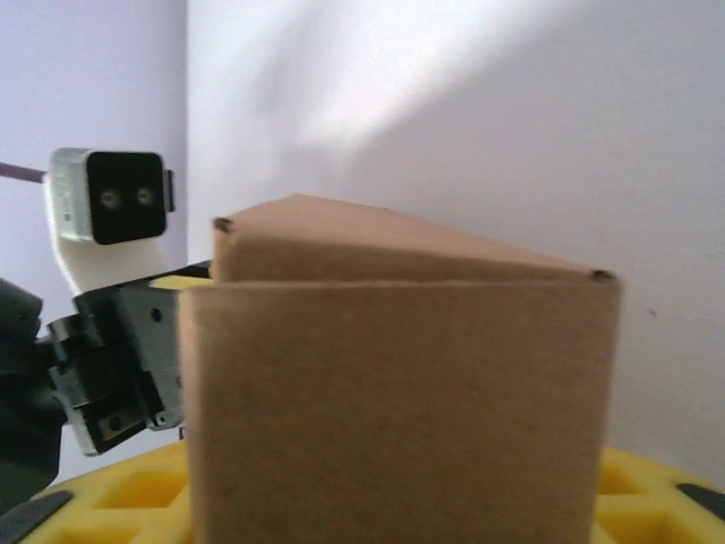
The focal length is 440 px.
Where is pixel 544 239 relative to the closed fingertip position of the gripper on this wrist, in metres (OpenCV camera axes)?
(0.047, -0.044, 0.025)

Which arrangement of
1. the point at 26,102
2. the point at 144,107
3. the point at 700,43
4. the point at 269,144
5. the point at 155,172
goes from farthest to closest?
the point at 144,107 > the point at 26,102 > the point at 269,144 > the point at 155,172 > the point at 700,43

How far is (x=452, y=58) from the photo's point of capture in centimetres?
14.8

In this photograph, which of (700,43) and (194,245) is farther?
(194,245)

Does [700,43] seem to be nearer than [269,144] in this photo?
Yes

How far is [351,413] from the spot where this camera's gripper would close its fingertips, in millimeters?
46

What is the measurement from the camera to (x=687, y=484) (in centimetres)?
6.4

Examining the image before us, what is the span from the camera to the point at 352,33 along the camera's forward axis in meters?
0.203

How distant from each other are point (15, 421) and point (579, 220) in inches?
8.94

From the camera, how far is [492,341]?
52mm

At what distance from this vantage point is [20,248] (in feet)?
1.545

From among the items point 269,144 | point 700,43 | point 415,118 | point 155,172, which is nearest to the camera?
point 700,43

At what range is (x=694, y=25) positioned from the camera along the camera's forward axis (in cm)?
8.8

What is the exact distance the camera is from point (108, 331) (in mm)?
178

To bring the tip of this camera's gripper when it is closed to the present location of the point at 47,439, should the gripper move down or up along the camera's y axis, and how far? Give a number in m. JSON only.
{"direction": "down", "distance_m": 0.037}

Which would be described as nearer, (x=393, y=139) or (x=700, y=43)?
(x=700, y=43)

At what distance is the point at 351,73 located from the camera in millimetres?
205

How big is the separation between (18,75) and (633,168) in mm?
583

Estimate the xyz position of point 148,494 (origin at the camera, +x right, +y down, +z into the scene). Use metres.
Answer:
(-0.035, 0.036, 0.071)

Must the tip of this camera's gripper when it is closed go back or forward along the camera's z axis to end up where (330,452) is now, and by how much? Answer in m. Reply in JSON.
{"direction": "back", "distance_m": 0.041}

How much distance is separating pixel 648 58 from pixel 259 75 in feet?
0.898

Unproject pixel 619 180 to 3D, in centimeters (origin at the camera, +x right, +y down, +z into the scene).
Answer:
(5.9, -2.1, 10.1)

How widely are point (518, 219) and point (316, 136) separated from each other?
14.2 cm

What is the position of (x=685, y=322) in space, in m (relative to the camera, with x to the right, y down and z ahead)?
(0.066, 0.011, 0.090)

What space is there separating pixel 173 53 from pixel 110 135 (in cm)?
13.6

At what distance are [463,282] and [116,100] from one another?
591 mm

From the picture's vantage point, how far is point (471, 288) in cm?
5.1
